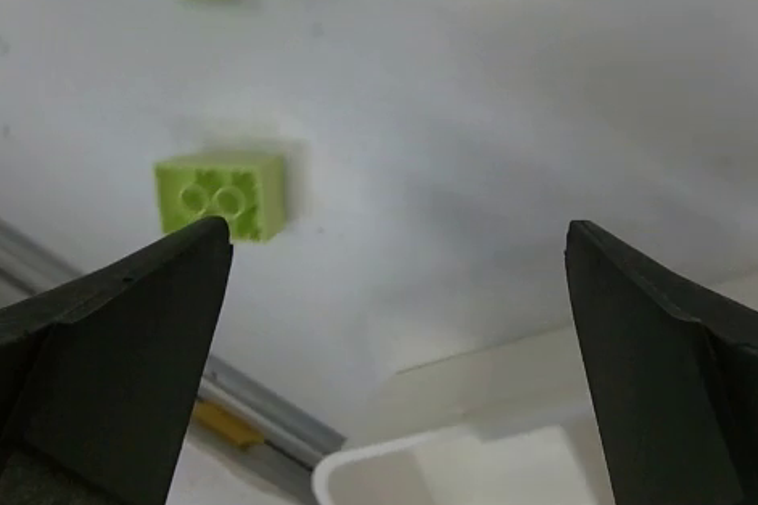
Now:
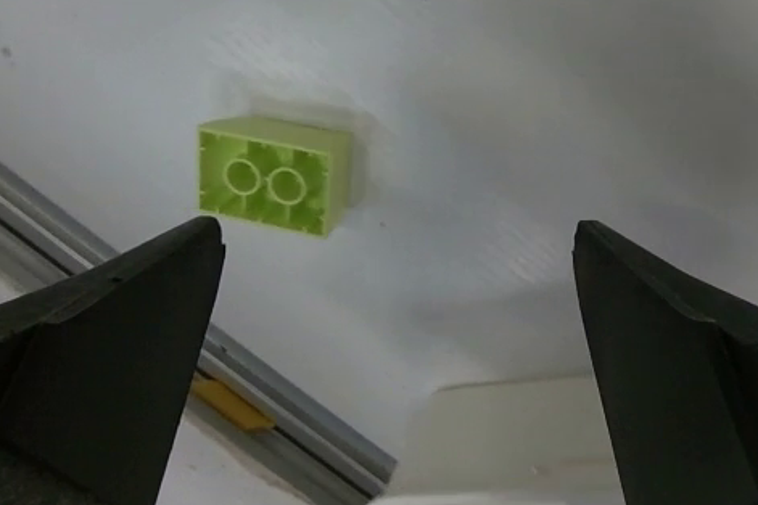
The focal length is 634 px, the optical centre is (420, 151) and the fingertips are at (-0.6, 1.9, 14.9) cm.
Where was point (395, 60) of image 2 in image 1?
[308, 89]
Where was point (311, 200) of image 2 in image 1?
[250, 211]
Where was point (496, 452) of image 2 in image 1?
[435, 406]
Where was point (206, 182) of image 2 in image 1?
[165, 209]
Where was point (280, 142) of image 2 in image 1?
[220, 167]
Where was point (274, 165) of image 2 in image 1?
[217, 186]
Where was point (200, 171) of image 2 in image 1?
[159, 200]
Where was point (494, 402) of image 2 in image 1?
[443, 373]
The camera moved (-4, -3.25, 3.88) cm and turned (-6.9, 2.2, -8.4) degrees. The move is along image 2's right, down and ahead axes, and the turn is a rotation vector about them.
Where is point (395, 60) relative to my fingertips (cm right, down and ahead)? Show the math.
Same point in image 1: (308, 89)
Lens distortion: small
Without the rotation = (308, 89) rotated by (6.9, -2.2, 8.4) degrees = (296, -8)
Shift in x = 296 - 395 = -99 px
Pixels from centre = 296 - 420 = -124 px
Depth = (focal length × move right - pixels from centre × move ahead) / shift = (634 × (-4) - (-124) × 3.88) / (-99) = (-2536 - (-481.12)) / (-99) = -2054.88 / (-99) = 20.8 cm
Right of the camera = (x - centre x) × depth / focal length = (395 - 420) × 20.8 / 634 = -0.8 cm
Down from the camera = (y - centre y) × depth / focal length = (60 - 151) × 20.8 / 634 = -3.0 cm
From the fingertips = (right, down, depth) - fingertips = (-0.8, -3.0, 20.8) - (-0.6, 1.9, 14.9) = (-0.2, -4.9, 5.9) cm
Between the fingers? no
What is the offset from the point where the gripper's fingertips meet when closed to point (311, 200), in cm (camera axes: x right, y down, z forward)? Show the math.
Same point in image 1: (250, 211)
Lens distortion: small
Without the rotation = (250, 211) rotated by (6.9, -2.2, 8.4) degrees = (223, 107)
Shift in y = 107 - 200 = -93 px
Pixels from centre = 107 - 151 = -44 px
Depth = (focal length × move down - pixels from centre × move ahead) / shift = (634 × (-3.25) - (-44) × 3.88) / (-93) = (-2060.5 - (-170.72)) / (-93) = -1889.78 / (-93) = 20.3 cm
Right of the camera = (x - centre x) × depth / focal length = (311 - 420) × 20.3 / 634 = -3.5 cm
Down from the camera = (y - centre y) × depth / focal length = (200 - 151) × 20.3 / 634 = 1.6 cm
From the fingertips = (right, down, depth) - fingertips = (-3.5, 1.6, 20.3) - (-0.6, 1.9, 14.9) = (-2.9, -0.3, 5.4) cm
Between the fingers? no
